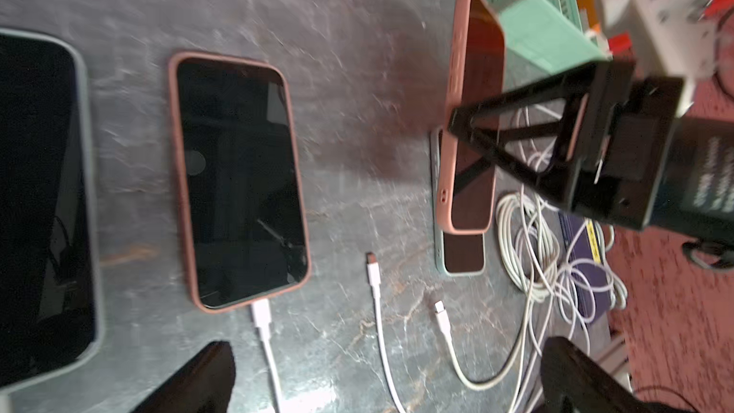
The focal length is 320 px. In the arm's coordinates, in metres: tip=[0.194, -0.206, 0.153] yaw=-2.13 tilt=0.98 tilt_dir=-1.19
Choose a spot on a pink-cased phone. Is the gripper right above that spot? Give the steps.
Pink-cased phone: pixel (478, 40)
Spot straight below the gripper: (237, 309)
Offset right in the picture: about 0.108 m
Offset up in the picture: about 0.165 m
Picture right, in the arm's axes = (cos(yaw), sin(yaw)) = (cos(-2.13), sin(-2.13)) = (-0.531, -0.848)
Picture up, in the arm's axes = (-sin(yaw), cos(yaw)) = (0.848, -0.531)
Move = offset right * picture right + offset up * picture up = 0.108 * (-0.531, -0.848) + 0.165 * (0.848, -0.531) = (0.083, -0.179) m
Goal = tip + move = (0.194, -0.206) + (0.083, -0.179) = (0.277, -0.385) m
Length of the move = sqrt(0.083^2 + (-0.179)^2) = 0.197 m
Lined up (within 0.02 m)? 0.197 >= 0.02, so no
